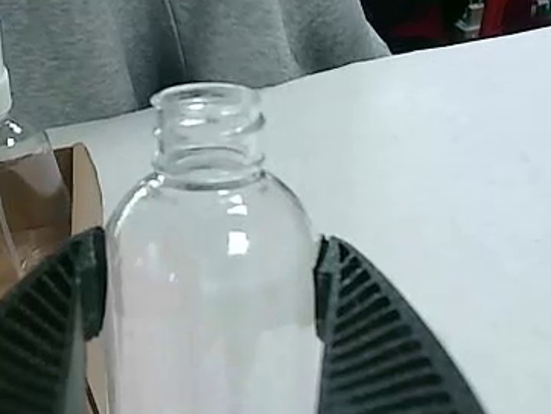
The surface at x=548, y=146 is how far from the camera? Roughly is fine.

43 cm

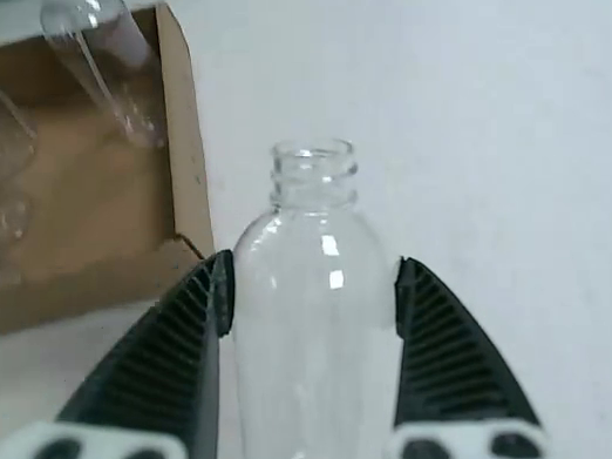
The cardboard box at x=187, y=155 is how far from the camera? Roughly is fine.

28 cm

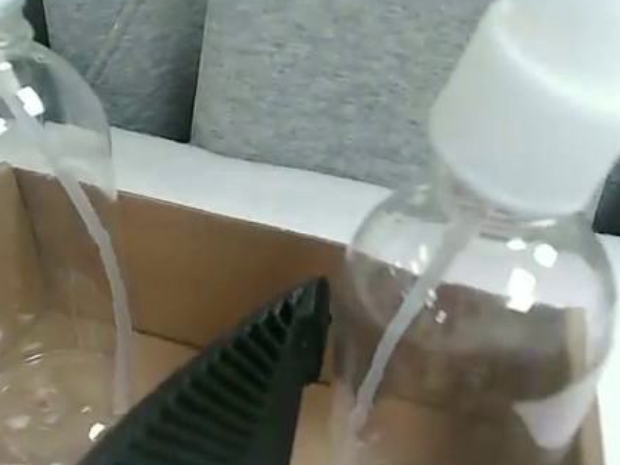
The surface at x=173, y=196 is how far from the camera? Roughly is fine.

27 cm

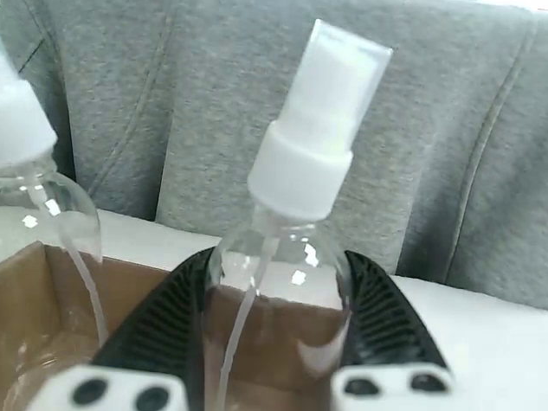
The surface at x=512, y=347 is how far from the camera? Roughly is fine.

24 cm

